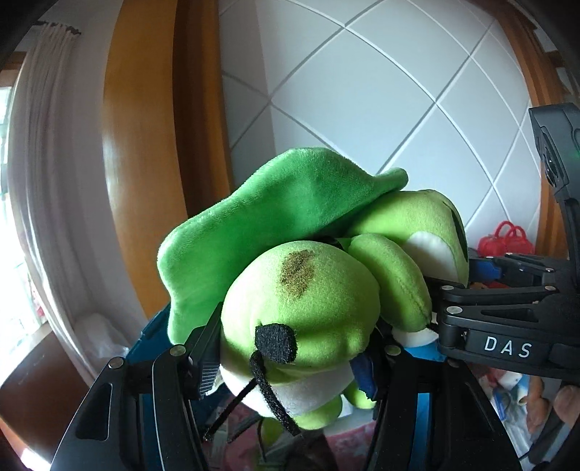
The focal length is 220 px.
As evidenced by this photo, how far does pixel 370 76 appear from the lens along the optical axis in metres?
0.542

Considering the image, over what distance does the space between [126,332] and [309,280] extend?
135.5 cm

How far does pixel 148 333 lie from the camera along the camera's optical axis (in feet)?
0.869

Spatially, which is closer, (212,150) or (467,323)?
(467,323)

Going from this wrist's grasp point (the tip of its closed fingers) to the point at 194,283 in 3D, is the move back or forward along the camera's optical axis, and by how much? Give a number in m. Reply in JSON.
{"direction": "back", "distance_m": 0.030}

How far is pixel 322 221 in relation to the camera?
10.6cm

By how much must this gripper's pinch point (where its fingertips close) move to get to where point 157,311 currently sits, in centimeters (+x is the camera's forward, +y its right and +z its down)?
(55.5, -46.4, 19.5)

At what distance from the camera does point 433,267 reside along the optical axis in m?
0.109

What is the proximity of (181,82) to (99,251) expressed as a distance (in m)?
0.866

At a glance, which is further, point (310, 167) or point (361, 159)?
point (361, 159)

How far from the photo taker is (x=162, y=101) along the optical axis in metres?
0.457

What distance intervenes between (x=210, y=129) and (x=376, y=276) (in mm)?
607

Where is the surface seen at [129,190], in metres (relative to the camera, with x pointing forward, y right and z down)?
(0.546, -0.478, -0.175)

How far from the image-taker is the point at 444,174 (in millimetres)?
634

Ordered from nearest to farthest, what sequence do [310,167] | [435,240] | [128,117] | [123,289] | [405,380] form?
[405,380] < [310,167] < [435,240] < [128,117] < [123,289]

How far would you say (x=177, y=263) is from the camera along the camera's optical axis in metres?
0.091

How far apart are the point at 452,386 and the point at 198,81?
747 millimetres

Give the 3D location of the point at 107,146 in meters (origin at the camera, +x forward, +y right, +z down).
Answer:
(0.495, -0.582, -0.329)

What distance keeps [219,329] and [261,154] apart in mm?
654

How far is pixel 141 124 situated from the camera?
478 millimetres

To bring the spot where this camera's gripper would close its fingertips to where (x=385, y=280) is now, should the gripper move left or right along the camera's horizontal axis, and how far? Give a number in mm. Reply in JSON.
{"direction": "right", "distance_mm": 44}

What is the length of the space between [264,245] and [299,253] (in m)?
0.026

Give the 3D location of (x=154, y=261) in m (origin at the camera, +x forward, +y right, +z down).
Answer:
(0.620, -0.417, 0.043)

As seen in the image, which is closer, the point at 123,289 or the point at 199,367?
the point at 199,367

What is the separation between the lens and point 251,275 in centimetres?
8.7

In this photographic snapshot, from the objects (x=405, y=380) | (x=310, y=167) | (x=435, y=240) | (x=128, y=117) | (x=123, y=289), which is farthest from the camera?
(x=123, y=289)

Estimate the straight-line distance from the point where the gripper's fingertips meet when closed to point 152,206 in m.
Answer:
0.601
